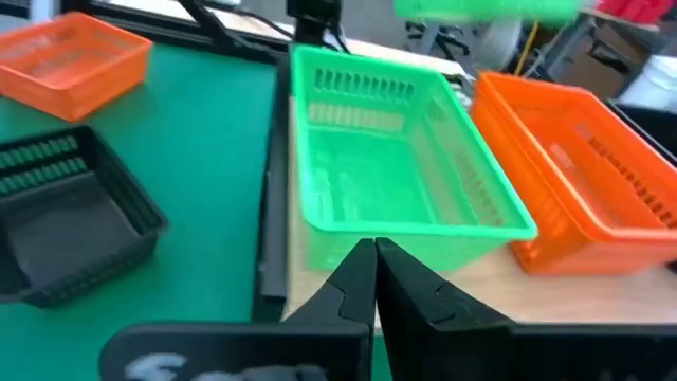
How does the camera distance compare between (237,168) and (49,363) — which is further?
(237,168)

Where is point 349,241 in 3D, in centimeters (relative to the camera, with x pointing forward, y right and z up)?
(14.6, 0.4, -2.1)

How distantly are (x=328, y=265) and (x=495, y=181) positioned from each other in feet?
0.330

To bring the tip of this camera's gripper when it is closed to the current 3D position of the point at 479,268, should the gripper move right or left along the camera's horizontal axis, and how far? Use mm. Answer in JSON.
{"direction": "right", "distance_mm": 75}

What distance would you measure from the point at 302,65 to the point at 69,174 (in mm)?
280

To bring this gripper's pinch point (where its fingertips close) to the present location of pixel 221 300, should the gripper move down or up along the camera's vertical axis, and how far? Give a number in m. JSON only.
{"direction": "down", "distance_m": 0.077}

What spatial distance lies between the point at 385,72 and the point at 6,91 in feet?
1.424

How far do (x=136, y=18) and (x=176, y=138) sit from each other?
303 millimetres

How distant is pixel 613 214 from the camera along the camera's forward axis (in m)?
0.246

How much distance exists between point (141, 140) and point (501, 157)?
15.42 inches

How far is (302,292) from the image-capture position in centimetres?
17.0

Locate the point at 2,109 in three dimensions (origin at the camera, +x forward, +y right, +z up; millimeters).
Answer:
(386, -383, 95)

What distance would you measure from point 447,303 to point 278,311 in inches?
3.48

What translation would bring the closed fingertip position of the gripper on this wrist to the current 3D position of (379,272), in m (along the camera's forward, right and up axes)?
(-0.023, -0.001, -0.001)

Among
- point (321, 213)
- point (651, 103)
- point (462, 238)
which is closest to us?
point (462, 238)

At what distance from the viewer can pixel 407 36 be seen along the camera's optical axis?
3.183m

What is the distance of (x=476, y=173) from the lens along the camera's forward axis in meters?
0.201

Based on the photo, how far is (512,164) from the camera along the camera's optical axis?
0.724ft

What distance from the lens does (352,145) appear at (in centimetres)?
26.0

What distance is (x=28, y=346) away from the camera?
0.809ft

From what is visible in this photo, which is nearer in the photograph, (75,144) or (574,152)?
(574,152)

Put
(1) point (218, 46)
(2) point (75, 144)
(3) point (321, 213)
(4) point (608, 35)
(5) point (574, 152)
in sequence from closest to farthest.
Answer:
(3) point (321, 213) → (5) point (574, 152) → (2) point (75, 144) → (1) point (218, 46) → (4) point (608, 35)

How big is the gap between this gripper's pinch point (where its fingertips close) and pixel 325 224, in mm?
30

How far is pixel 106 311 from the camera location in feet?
0.898

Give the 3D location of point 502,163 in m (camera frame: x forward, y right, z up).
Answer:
(0.230, 0.110, 0.020)

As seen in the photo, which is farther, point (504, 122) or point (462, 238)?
point (504, 122)

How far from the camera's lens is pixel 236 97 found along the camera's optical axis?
512 millimetres
